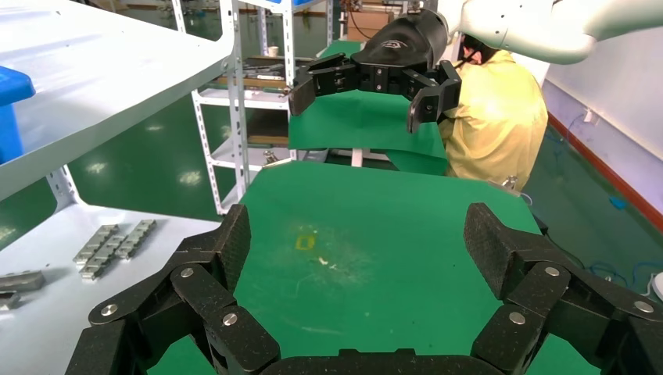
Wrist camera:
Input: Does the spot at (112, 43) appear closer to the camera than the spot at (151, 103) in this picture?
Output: No
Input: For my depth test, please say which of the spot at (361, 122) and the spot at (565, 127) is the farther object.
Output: spot at (565, 127)
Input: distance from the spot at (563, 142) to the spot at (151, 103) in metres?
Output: 4.04
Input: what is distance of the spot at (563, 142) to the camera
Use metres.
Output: 3.49
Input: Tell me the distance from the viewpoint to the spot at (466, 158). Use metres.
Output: 1.58
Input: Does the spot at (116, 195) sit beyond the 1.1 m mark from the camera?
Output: Yes
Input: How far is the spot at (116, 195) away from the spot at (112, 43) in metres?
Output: 2.09
